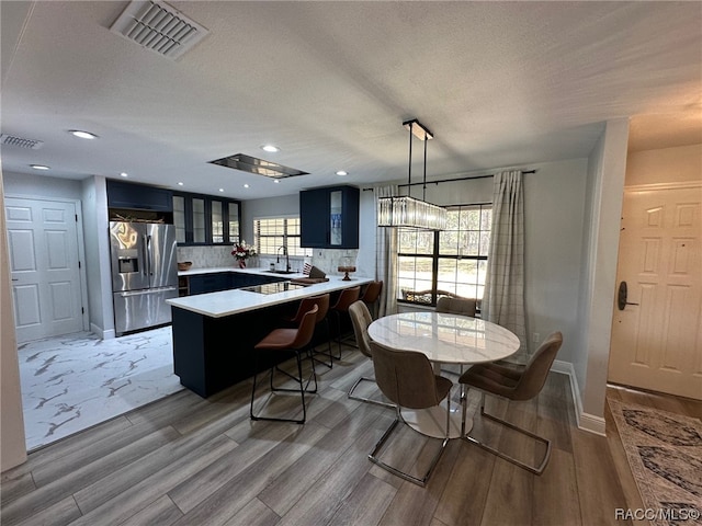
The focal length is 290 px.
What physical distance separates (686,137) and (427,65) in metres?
2.62

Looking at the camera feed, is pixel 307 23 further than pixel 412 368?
No

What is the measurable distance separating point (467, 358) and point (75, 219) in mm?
5794

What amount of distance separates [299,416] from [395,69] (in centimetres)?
257

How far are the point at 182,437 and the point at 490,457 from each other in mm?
2235

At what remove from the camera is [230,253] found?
256 inches

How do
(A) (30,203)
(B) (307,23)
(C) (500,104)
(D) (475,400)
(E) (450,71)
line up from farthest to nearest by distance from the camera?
1. (A) (30,203)
2. (D) (475,400)
3. (C) (500,104)
4. (E) (450,71)
5. (B) (307,23)

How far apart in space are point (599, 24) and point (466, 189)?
266cm

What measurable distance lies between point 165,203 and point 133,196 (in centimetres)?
48

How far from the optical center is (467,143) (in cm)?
262

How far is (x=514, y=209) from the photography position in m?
3.36

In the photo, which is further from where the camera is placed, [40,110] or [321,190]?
[321,190]

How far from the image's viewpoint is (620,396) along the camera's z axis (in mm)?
2811

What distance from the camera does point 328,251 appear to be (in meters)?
5.17

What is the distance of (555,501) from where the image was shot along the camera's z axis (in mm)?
1667

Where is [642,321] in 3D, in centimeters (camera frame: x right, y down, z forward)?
(290, 58, 287)

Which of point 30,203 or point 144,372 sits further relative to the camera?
point 30,203

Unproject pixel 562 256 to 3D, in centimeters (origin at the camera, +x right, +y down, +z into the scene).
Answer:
(237, -7, 323)

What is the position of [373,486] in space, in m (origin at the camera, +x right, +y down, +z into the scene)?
(0.14, 1.36, 1.76)

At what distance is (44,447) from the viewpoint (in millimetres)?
2033

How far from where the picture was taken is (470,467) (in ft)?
6.30

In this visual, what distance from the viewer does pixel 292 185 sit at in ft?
15.5

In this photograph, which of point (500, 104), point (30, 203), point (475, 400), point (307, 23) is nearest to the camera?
point (307, 23)
